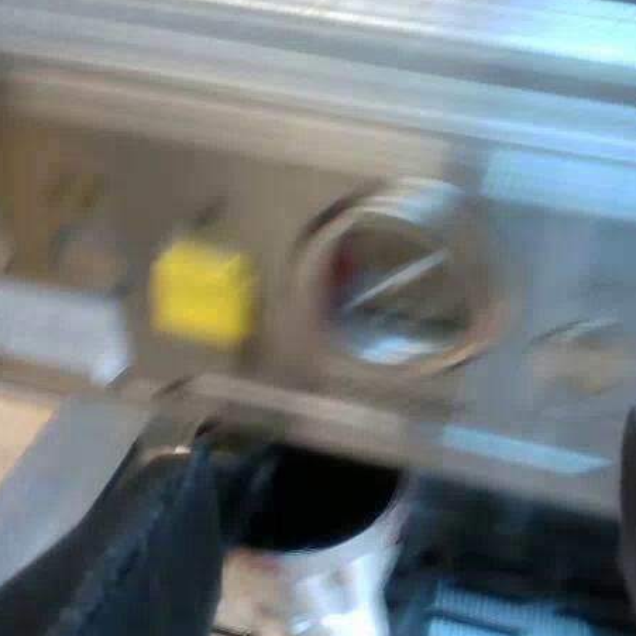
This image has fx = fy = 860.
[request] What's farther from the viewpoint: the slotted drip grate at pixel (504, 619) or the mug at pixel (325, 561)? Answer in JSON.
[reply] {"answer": "slotted drip grate"}
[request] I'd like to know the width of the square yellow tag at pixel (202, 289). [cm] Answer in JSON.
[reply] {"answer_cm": 2.7}
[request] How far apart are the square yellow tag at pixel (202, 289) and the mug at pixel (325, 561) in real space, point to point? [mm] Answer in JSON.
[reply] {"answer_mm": 142}
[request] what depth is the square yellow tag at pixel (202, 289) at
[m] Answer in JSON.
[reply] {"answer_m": 0.205}
